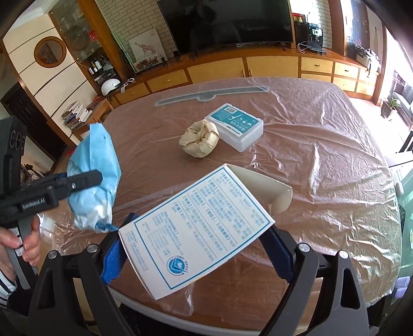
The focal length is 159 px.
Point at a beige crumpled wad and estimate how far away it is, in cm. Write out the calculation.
Position in the image: (200, 141)
Edges: (188, 154), (213, 123)
Size in the image = sqrt((213 - 188)^2 + (154 - 123)^2) = 40 px
Physical size ≈ 5.6 cm
Depth = focal length * physical size / size in the image = 159 * 5.6 / 40 = 22.3 cm
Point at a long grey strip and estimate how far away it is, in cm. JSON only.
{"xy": [207, 95], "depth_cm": 32.3}
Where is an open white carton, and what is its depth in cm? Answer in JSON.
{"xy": [207, 207], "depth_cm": 9.0}
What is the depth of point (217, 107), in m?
0.289
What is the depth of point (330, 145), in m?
0.179
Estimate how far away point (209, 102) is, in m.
0.307
